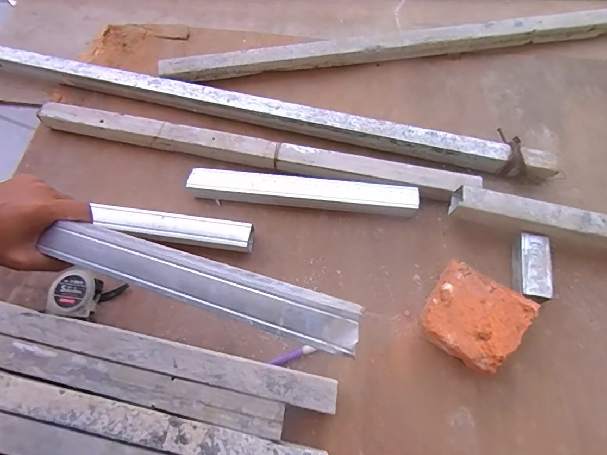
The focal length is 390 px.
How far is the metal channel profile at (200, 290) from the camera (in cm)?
33.8
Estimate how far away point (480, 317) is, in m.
0.469
